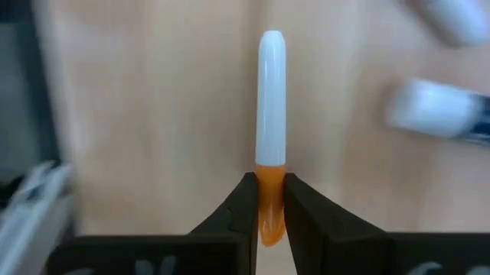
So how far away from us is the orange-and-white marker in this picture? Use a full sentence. The estimated depth of the orange-and-white marker from the camera is 94 mm.
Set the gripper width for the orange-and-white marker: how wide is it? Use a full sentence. To fit around the orange-and-white marker, the fingers should spread 11 mm.
